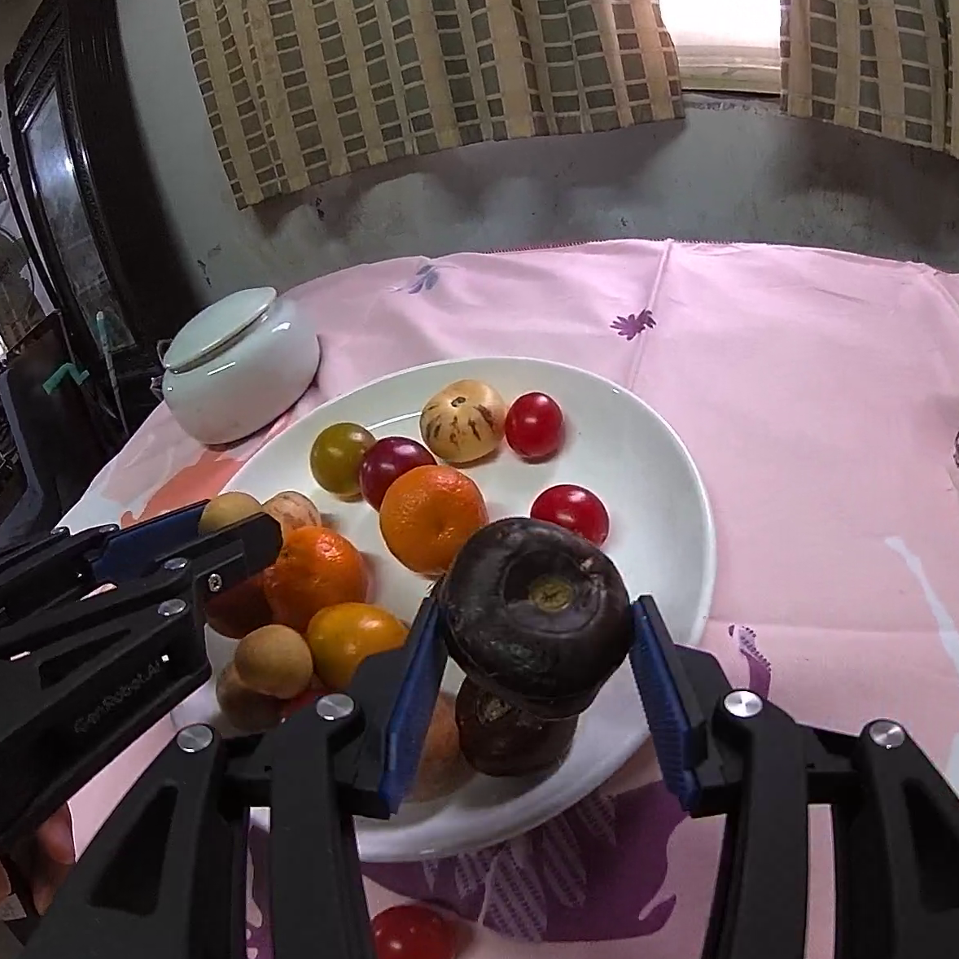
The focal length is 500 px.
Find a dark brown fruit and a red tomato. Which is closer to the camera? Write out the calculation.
Dark brown fruit: pixel (536, 604), depth: about 10.8 cm
Red tomato: pixel (568, 505), depth: about 19.5 cm
Comparison: 10.8 < 19.5
Closer: dark brown fruit
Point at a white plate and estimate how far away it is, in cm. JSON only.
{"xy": [622, 449], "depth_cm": 22.8}
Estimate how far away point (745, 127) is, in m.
0.614
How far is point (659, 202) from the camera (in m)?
0.760
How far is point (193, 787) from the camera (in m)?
0.048
